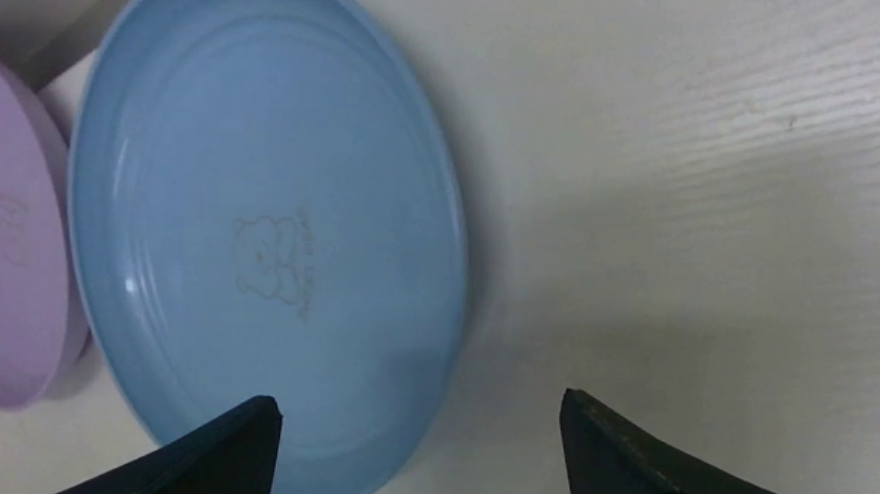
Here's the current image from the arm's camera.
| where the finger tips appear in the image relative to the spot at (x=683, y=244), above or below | below |
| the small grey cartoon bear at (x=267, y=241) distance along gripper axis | 9.4 centimeters |
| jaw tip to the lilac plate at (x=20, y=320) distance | 32.3 centimeters |
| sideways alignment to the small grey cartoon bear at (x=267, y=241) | left 6.2 centimeters |
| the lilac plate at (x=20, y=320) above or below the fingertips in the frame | above |
